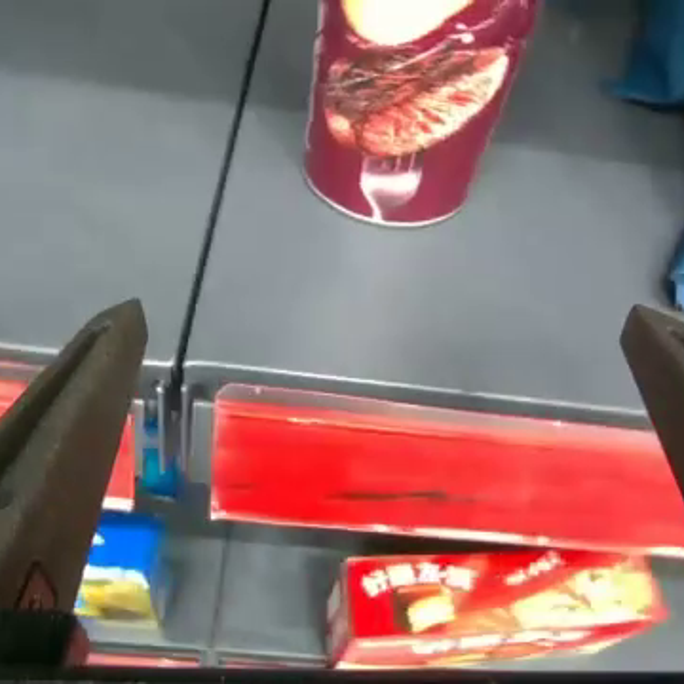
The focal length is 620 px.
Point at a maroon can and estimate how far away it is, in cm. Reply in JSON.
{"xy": [417, 57], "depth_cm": 17.6}
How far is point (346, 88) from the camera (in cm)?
19.0
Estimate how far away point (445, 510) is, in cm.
19.5
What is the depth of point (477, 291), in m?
0.213
